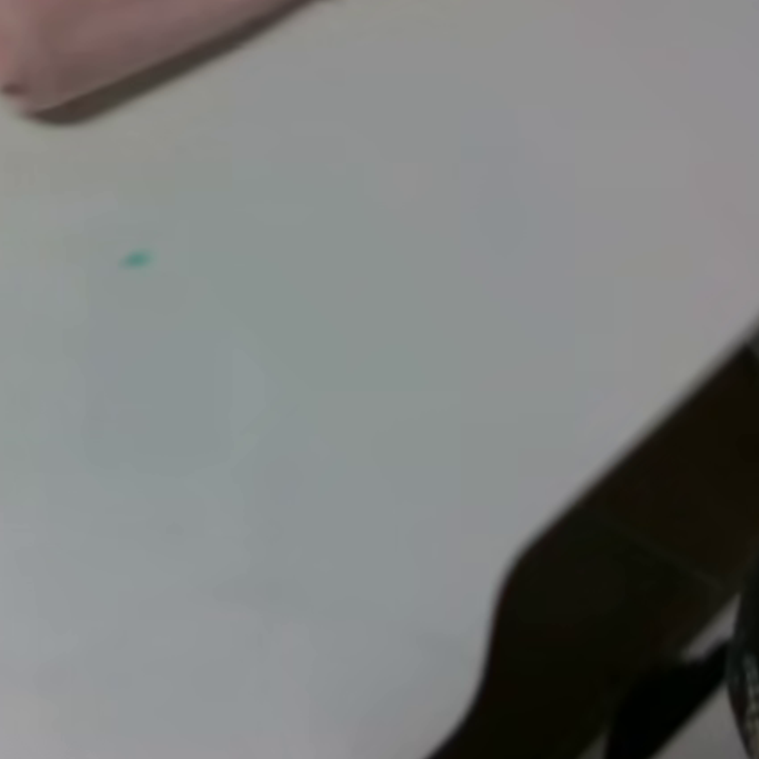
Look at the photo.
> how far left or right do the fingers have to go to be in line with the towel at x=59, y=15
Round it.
6 centimetres to the left
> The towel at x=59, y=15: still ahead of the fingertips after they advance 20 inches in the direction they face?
no
